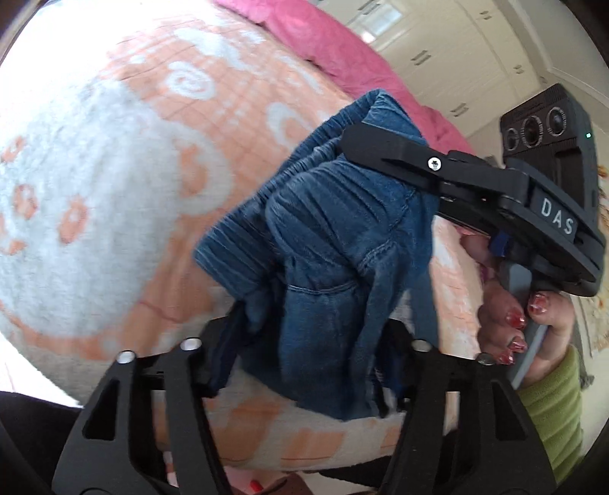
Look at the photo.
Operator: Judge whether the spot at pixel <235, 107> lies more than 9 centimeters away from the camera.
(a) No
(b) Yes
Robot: (b)
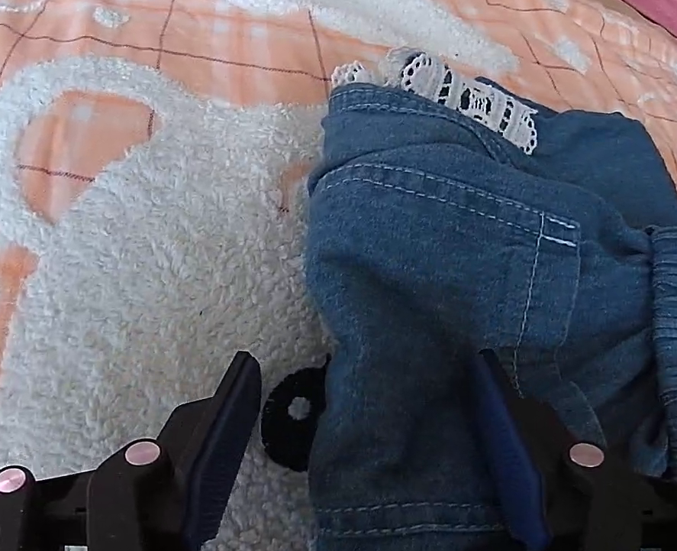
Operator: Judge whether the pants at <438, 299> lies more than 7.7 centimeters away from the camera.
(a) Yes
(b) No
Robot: (a)
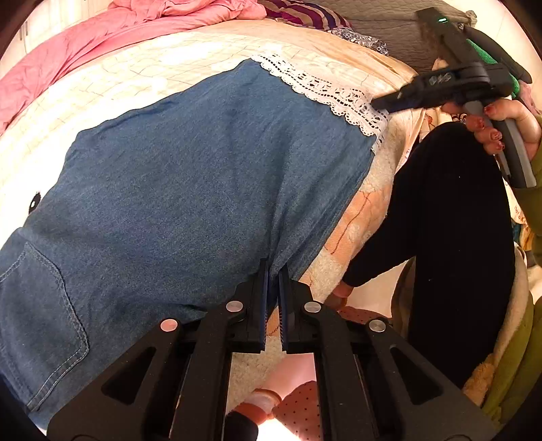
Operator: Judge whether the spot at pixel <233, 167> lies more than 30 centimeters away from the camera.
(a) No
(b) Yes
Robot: (a)
